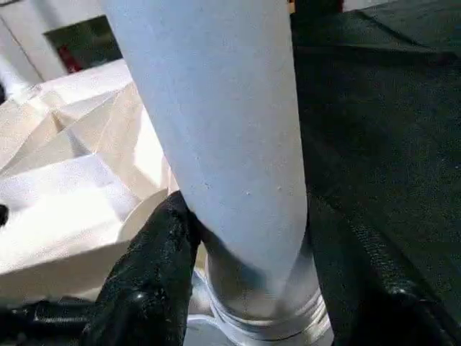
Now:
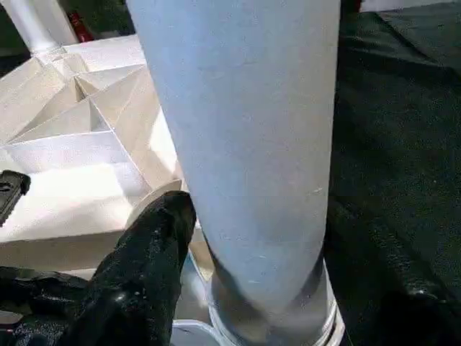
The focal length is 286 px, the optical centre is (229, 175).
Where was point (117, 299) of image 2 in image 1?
on the gripper
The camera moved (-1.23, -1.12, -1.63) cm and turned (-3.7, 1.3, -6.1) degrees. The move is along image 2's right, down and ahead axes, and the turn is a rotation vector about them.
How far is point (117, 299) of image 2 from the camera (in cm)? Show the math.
Match in image 1: it moves with the camera, so can't triangulate
Depth by eye: about 5.5 cm
